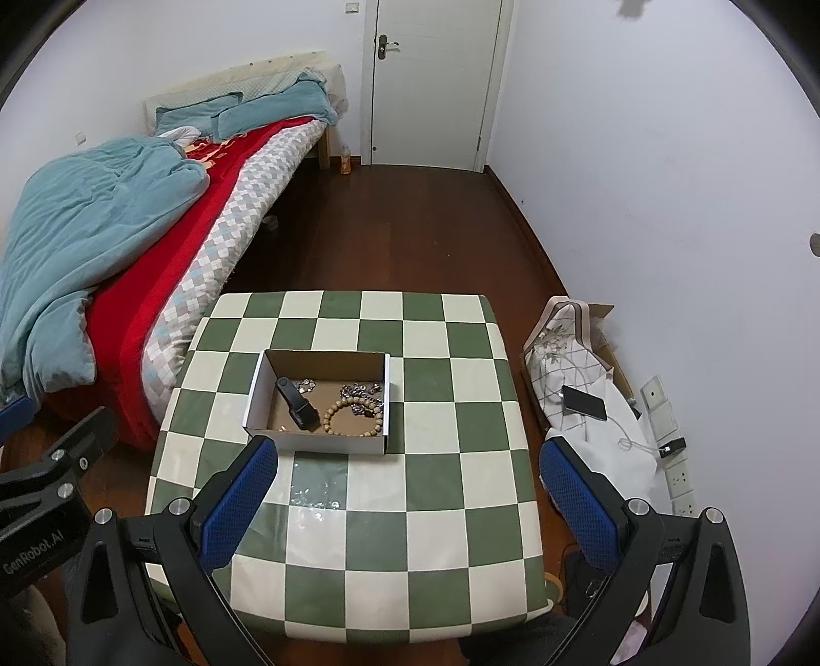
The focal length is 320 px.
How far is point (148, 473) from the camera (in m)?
0.697
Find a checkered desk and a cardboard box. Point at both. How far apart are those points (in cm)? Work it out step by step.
Checkered desk: pixel (435, 492), depth ≈ 38.8 cm
Cardboard box: pixel (318, 402), depth ≈ 45.4 cm
Gap in the image plane ≈ 20.2 cm
Depth gap = 45.4 - 38.8 = 6.6 cm
Straight-line distance = √(gap in the image plane² + depth gap²) = √(20.2² + 6.6²) = 21.3 cm
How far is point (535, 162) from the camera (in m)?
1.392
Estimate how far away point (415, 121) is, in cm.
184.2
